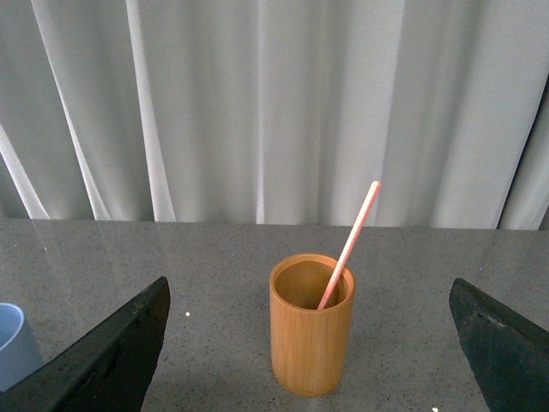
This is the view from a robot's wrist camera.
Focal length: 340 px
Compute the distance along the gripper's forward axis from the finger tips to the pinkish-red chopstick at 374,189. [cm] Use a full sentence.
The axial distance from the jaws to the pinkish-red chopstick at 374,189 is 20.1 cm.

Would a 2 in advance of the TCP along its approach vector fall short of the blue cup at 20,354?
Yes.

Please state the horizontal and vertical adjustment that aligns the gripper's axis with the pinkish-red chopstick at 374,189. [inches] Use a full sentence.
It's 3.2 in right and 2.7 in down in the gripper's frame.

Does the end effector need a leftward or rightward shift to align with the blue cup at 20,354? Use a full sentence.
To center on the blue cup at 20,354, the arm must translate left.

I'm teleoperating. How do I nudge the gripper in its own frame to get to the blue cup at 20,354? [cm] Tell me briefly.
You'd move 23.9 cm left, 19.6 cm down and 12.3 cm forward.

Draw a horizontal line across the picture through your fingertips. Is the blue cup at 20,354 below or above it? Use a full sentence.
In the picture, the blue cup at 20,354 is below the fingertips.

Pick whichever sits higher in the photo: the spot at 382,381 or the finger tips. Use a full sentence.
The finger tips are higher in the photo.

